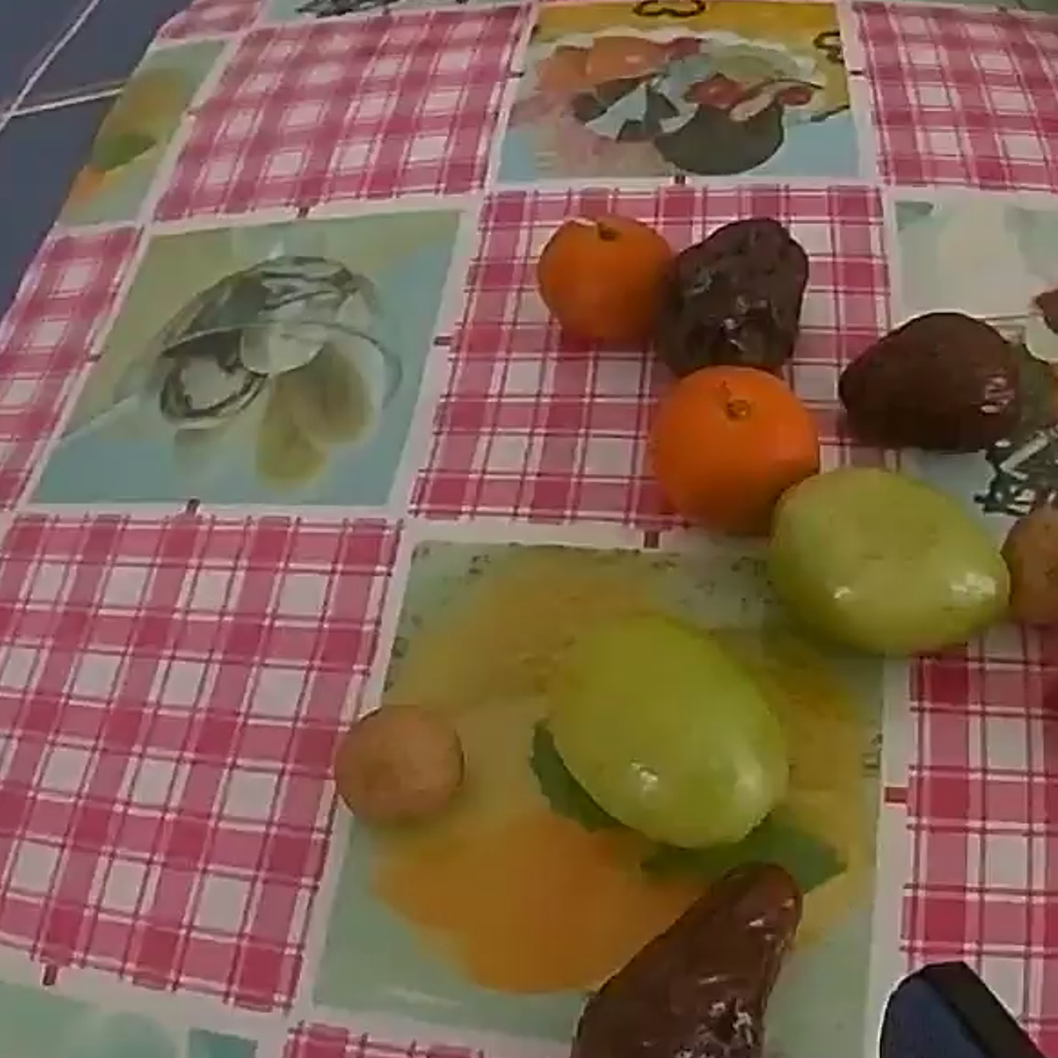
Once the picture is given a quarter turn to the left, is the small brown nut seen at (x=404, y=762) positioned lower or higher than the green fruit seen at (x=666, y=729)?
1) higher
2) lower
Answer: 2) lower
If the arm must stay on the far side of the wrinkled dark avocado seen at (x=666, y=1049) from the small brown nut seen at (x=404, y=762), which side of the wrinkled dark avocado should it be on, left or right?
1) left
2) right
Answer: 2) right
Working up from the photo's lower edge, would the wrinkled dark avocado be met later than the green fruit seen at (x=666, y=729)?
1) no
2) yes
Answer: 1) no
